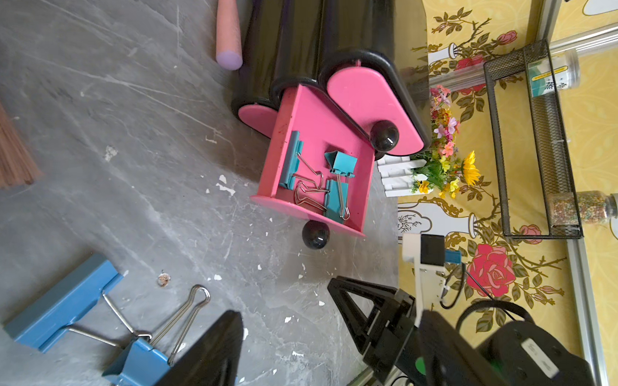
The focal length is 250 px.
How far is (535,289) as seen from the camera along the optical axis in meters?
0.563

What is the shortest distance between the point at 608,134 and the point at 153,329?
921 mm

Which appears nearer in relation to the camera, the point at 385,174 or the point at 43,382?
the point at 43,382

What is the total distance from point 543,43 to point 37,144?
35.06 inches

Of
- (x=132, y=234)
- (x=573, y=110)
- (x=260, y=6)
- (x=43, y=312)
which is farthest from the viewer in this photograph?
(x=573, y=110)

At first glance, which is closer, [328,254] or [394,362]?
[394,362]

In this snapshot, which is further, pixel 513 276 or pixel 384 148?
pixel 513 276

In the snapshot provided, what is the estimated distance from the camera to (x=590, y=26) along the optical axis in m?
0.543

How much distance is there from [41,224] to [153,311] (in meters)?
0.095

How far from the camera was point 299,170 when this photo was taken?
0.270 m

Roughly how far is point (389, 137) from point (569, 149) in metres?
0.654

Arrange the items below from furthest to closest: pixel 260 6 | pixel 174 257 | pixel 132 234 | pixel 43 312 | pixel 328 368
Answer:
pixel 328 368 > pixel 260 6 > pixel 174 257 > pixel 132 234 > pixel 43 312

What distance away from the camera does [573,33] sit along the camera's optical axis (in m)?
0.567

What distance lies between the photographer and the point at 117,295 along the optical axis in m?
0.198

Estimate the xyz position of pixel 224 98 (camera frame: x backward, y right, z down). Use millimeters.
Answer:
(-281, -93, -99)

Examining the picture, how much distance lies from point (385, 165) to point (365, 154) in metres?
0.298

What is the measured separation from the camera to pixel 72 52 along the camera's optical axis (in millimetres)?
185

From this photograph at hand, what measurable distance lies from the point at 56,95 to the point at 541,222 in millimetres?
857

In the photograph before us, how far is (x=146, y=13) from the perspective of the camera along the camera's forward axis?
0.735 ft

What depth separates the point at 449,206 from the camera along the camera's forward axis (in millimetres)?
710

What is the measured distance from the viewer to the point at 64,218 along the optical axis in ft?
0.583

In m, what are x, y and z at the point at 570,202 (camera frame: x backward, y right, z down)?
(-0.462, 0.533, 0.019)

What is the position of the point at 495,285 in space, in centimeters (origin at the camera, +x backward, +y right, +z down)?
(-61.2, 48.5, 22.5)
